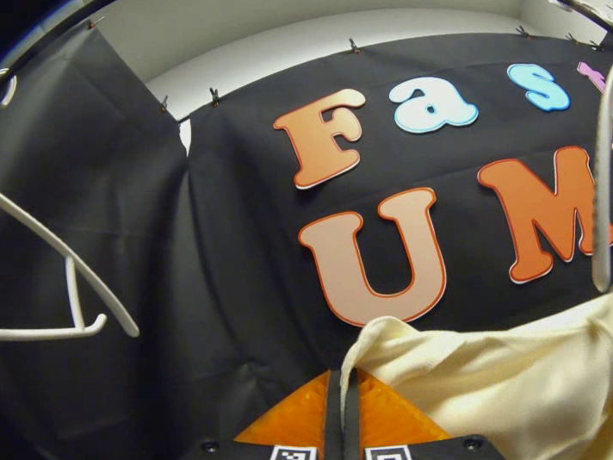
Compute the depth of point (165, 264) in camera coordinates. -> approximately 65.0cm
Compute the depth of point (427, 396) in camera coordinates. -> approximately 13.9cm
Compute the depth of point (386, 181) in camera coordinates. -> approximately 63.7cm
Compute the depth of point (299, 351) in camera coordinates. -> approximately 66.4cm
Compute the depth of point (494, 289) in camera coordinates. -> approximately 49.9cm
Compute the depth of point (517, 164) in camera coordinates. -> approximately 49.8cm
